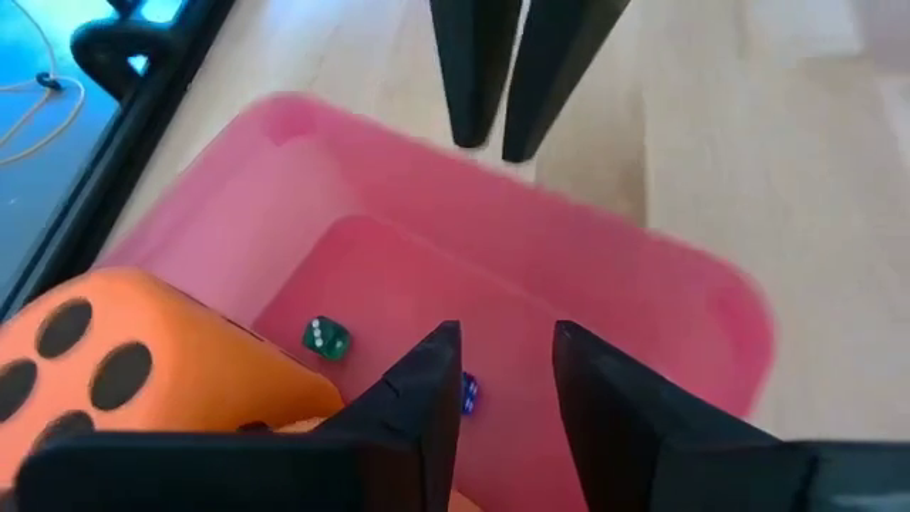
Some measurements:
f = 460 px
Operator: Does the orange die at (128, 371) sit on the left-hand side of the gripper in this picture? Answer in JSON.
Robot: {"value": true}
